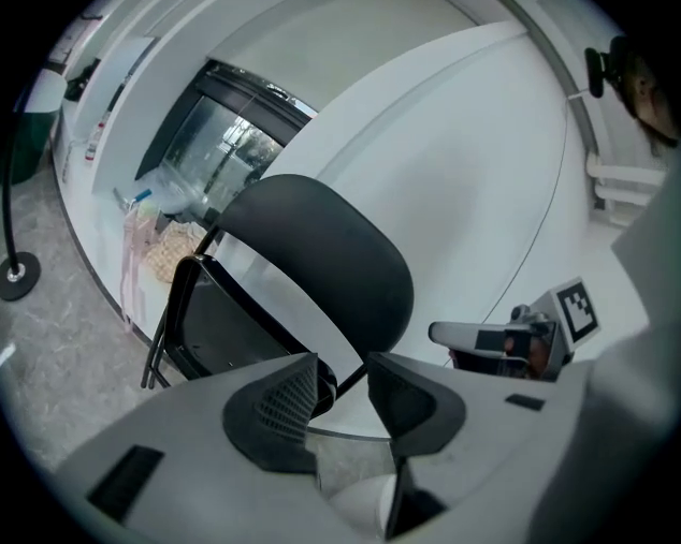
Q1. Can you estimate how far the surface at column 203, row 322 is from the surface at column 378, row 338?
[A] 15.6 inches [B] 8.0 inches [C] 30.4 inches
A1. [A]

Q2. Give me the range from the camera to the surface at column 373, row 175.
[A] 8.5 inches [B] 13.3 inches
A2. [B]

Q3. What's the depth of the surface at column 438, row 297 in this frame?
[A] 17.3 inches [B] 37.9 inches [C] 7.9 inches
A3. [A]

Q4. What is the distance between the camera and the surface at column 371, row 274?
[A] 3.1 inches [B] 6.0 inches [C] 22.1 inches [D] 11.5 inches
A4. [D]

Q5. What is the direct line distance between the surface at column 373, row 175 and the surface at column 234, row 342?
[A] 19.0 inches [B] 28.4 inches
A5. [A]

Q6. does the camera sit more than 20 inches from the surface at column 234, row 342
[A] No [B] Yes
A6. [A]

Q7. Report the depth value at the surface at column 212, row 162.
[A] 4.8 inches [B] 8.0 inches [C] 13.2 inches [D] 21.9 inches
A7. [D]

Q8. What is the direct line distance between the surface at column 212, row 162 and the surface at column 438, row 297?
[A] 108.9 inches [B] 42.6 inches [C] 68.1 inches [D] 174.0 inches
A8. [B]

